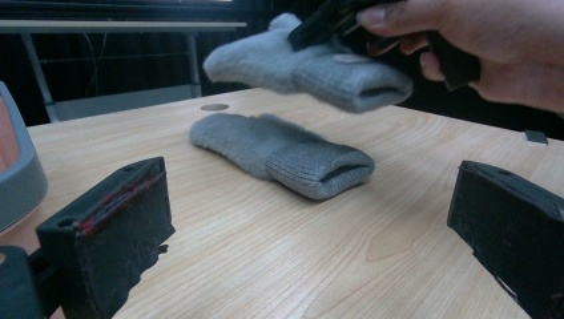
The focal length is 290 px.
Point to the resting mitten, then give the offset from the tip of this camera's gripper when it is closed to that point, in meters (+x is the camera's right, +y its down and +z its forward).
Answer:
[282, 154], offset (-0.009, -0.012, 0.146)

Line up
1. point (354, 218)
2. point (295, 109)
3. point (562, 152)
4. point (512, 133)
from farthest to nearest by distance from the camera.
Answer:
point (295, 109) → point (512, 133) → point (562, 152) → point (354, 218)

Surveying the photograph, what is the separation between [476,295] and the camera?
158 millimetres

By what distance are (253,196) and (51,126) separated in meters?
0.365

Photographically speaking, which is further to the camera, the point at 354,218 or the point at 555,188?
the point at 555,188

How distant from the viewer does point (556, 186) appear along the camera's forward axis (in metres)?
0.266

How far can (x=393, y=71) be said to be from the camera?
22.0 centimetres

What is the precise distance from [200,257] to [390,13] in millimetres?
203

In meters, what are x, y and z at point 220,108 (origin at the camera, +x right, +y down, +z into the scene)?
(-0.110, -0.091, 0.510)

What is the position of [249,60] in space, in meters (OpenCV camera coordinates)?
(-0.031, -0.094, 0.272)

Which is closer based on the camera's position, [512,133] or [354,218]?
[354,218]

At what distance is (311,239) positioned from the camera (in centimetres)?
19.9

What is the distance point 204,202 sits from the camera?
24.1cm

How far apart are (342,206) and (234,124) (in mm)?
162

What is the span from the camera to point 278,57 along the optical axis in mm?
257

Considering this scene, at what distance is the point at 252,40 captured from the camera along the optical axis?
0.279m

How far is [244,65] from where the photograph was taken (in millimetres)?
276

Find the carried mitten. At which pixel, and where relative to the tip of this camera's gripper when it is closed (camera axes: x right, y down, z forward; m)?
(313,63), offset (0.016, -0.087, 0.123)

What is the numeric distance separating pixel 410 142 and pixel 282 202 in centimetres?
21.0
